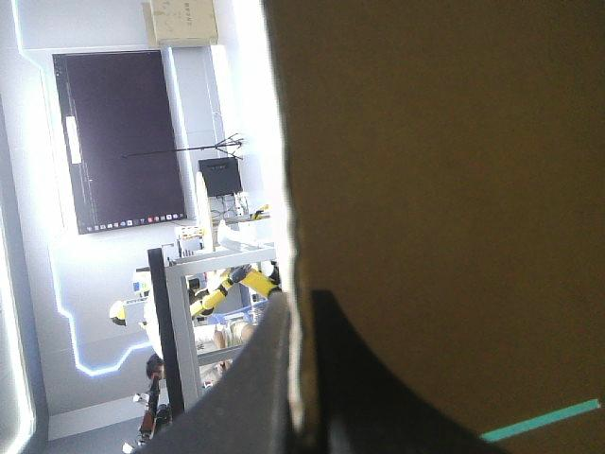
Query: If you stretched a string from the spot at pixel x=142, y=88 straight to the spot at pixel x=129, y=52, how long would it be?
Result: Approximately 0.46 metres.
Query: Camera distance of the spot at pixel x=243, y=297?
Result: Approximately 5.63 metres.
Query: how far away is the spot at pixel x=132, y=141 from the camera in this shot
Result: Approximately 5.76 metres.
Query: I'm trying to figure out if the spot at pixel x=270, y=282 or the spot at pixel x=142, y=88 is closer to the camera. Which?
Result: The spot at pixel x=270, y=282.
Query: Let me know the depth of the spot at pixel x=129, y=52.
Result: Approximately 5.81 metres.
Query: What's the depth of the spot at pixel x=14, y=375 in this frame?
Result: Approximately 4.98 metres.
